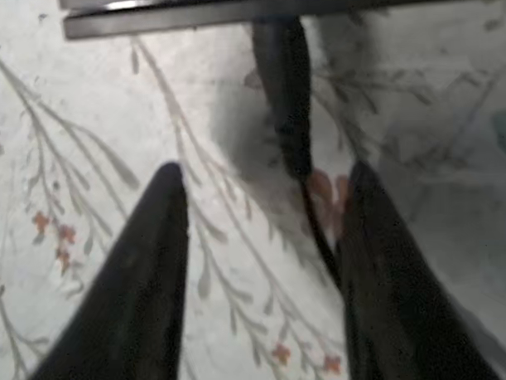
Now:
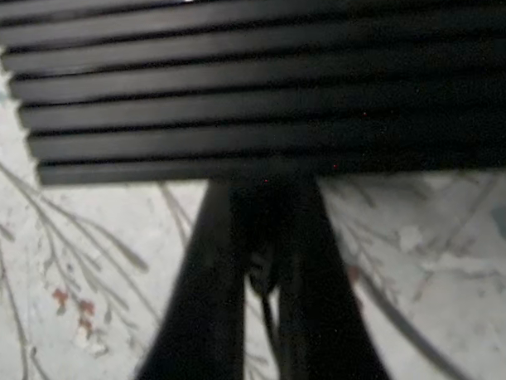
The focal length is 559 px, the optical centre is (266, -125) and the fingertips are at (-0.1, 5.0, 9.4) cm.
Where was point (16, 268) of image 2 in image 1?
out of view
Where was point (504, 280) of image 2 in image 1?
[500, 195]
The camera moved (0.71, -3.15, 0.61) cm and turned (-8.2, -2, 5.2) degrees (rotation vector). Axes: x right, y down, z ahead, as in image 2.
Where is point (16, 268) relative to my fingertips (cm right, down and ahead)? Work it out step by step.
Same point in image 1: out of view, so can't triangulate
Estimated depth ~ 12.2 cm
Right of the camera ~ -5.5 cm
Down from the camera ~ 8.1 cm
From the fingertips = (right, down, depth) - fingertips = (-5.5, 8.1, 12.2) - (-0.1, 5.0, 9.4) = (-5.4, 3.1, 2.8) cm
Would closing now pinch that exact spot? no
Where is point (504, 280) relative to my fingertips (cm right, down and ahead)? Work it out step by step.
Same point in image 1: (500, 195)
Lens distortion: small
With the camera's turn undone = (500, 195) rotated by (8.2, 2, -5.2) degrees = (530, 79)
Parallax in y = 79 - 280 = -201 px
Pixels from centre = 79 - (-125) = 204 px
Depth = (focal length * move down - pixels from centre * move ahead) / parallax = (559 * (-3.15) - 204 * 0.61) / (-201) = (-1760.85 - 124.44) / (-201) = -1885.29 / (-201) = 9.4 cm
Right of the camera ~ 4.0 cm
Down from the camera ~ 6.4 cm
From the fingertips = (right, down, depth) - fingertips = (4.0, 6.4, 9.4) - (-0.1, 5.0, 9.4) = (4.1, 1.4, 0.0) cm
Would closing now pinch that exact spot? maybe
